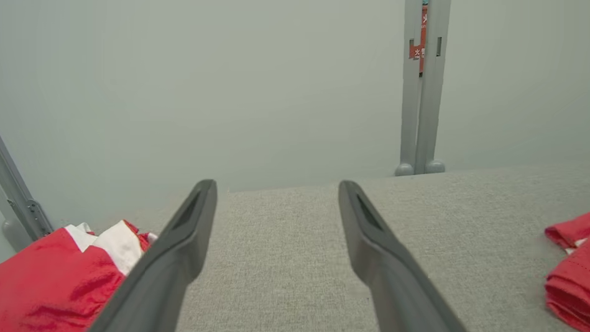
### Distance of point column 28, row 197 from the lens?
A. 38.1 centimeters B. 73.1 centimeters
B

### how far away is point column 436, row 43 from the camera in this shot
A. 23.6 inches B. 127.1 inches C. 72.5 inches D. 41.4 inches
A

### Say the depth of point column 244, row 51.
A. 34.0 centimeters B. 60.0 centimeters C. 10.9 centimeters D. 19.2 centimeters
B

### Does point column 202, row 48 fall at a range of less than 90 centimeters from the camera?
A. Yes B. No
A

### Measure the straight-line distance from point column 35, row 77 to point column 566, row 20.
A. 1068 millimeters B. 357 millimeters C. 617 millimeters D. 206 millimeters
A

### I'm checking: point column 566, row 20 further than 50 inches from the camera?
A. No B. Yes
A

